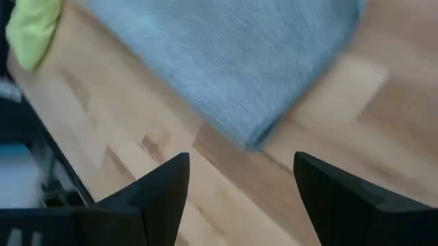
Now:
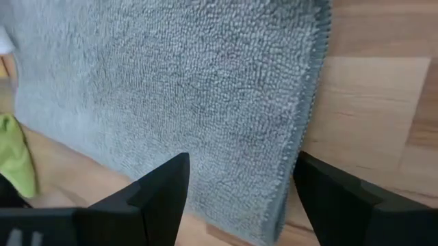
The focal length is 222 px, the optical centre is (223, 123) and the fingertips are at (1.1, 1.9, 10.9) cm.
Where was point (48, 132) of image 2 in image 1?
[104, 14]
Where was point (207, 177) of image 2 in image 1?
[229, 94]
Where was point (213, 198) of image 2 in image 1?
[228, 108]
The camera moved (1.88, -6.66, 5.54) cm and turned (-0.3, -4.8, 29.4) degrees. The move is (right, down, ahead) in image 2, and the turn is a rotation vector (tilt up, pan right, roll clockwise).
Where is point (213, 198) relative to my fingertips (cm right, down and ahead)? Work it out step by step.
Match in image 1: (228, 108)
Lens distortion: small
Without the rotation = (228, 108) rotated by (0.3, 4.8, -29.4) degrees = (238, 102)
Shift in y = 102 - 198 = -96 px
Pixels from centre = 102 - 123 = -21 px
Depth = (focal length * move down - pixels from centre * move ahead) / shift = (222 * (-6.66) - (-21) * 5.54) / (-96) = (-1478.52 - (-116.34)) / (-96) = -1362.18 / (-96) = 14.2 cm
Right of the camera = (x - centre x) * depth / focal length = (213 - 223) * 14.2 / 222 = -0.6 cm
Down from the camera = (y - centre y) * depth / focal length = (198 - 123) * 14.2 / 222 = 4.8 cm
Offset = (right, down, depth) - fingertips = (-0.6, 4.8, 14.2) - (1.1, 1.9, 10.9) = (-1.7, 2.9, 3.3) cm
Would closing now pinch that exact spot? no
